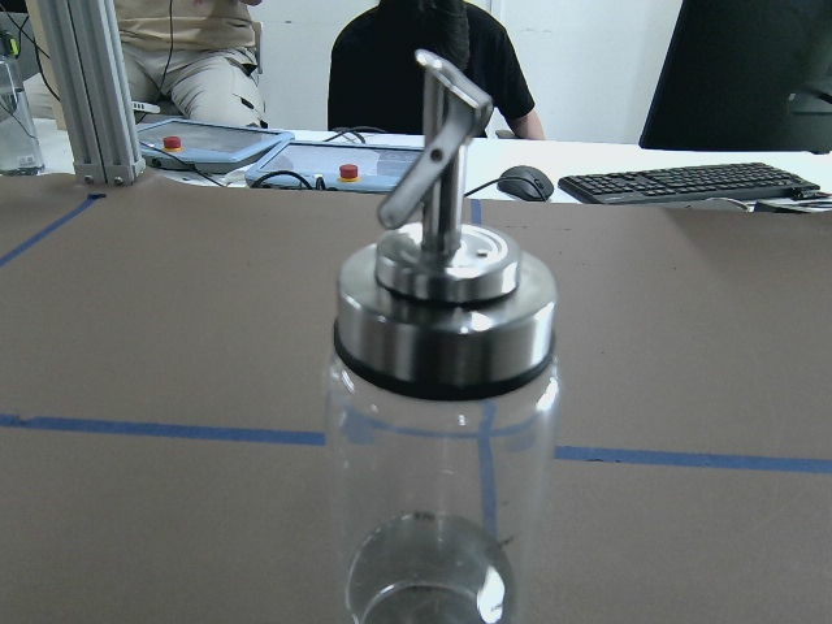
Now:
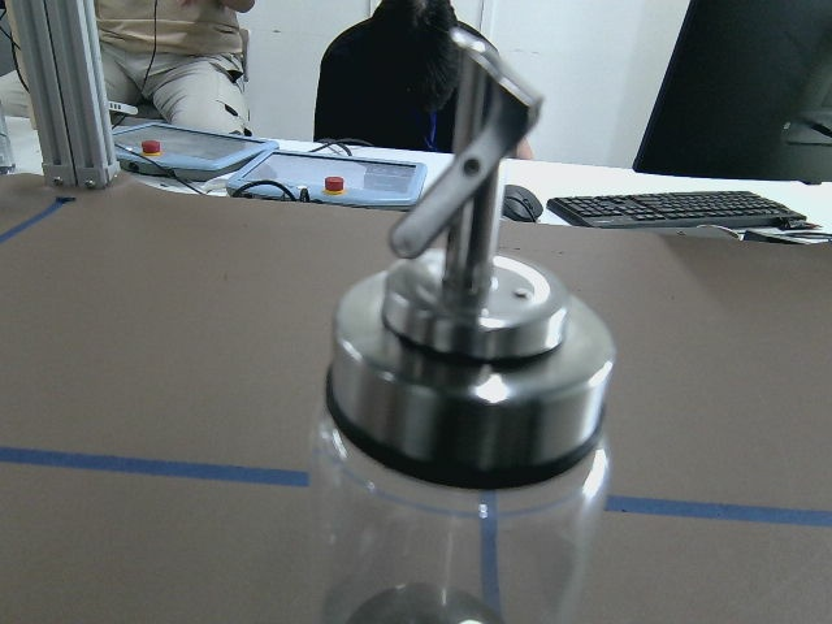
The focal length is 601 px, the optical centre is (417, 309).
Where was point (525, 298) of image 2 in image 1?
[486, 256]
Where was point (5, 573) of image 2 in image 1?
[70, 522]
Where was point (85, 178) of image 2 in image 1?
[113, 175]
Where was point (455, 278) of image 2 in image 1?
[431, 243]
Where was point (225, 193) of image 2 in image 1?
[245, 184]
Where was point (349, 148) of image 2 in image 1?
[362, 136]
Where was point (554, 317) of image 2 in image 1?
[507, 269]
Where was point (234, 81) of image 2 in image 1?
[249, 74]
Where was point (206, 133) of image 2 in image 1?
[223, 126]
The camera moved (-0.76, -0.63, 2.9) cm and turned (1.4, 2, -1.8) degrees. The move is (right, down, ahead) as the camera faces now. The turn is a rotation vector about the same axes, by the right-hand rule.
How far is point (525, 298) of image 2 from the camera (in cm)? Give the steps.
Match in image 1: (486, 256)
Lens distortion: small
Without the rotation = (486, 256) rotated by (-1.4, -2, 1.8) degrees = (466, 273)
Parallax in x = 466 - 525 = -59 px
Pixels from centre = 466 - 417 = 49 px
Depth = (focal length * move right - pixels from centre * move ahead) / parallax = (601 * (-0.76) - 49 * 2.9) / (-59) = (-456.76 - 142.1) / (-59) = -598.86 / (-59) = 10.2 cm
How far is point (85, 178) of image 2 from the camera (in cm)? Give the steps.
Match in image 1: (113, 175)
Lens distortion: small
Without the rotation = (113, 175) rotated by (-1.4, -2, 1.8) degrees = (92, 178)
Parallax in x = 92 - 85 = 7 px, too small to triangulate
Depth by eye ≈ 60.8 cm
